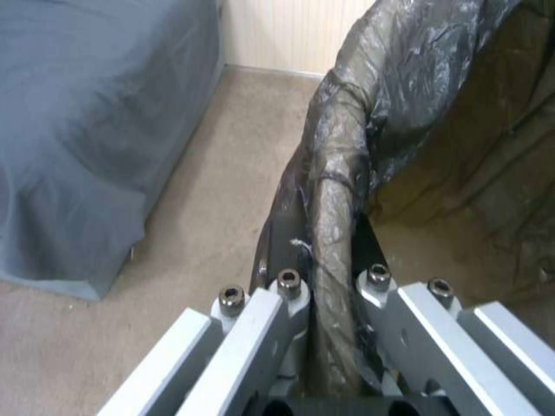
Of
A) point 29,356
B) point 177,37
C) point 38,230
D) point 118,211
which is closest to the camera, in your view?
point 38,230

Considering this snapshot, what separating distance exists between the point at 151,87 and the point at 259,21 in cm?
54.7

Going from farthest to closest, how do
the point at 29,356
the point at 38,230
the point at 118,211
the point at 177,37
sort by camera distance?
the point at 177,37, the point at 29,356, the point at 118,211, the point at 38,230

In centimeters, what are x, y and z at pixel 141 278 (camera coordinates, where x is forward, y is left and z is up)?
(59.2, 28.8, -10.5)

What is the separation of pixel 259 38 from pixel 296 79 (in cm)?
16.9

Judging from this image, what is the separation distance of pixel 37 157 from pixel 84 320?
29.0 centimetres

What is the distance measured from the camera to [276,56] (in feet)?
3.303

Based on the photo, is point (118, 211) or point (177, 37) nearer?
point (118, 211)

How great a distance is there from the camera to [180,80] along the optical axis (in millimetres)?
642

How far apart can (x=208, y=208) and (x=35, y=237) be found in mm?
357

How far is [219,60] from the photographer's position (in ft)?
3.036

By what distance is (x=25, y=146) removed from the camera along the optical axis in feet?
1.157

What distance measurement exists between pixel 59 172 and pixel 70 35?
0.278 meters

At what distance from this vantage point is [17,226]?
35.9cm

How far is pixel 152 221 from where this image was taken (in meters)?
0.673

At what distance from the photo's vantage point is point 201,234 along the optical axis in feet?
2.141

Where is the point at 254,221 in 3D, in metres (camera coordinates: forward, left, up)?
(0.670, 0.055, -0.018)

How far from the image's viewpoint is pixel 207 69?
79.5cm

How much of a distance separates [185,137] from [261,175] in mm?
218

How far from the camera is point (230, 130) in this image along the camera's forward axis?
0.862 m

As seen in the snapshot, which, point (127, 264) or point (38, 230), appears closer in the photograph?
point (38, 230)

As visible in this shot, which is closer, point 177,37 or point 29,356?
point 29,356

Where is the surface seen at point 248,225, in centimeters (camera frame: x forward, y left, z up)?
(66.5, 6.8, -2.4)
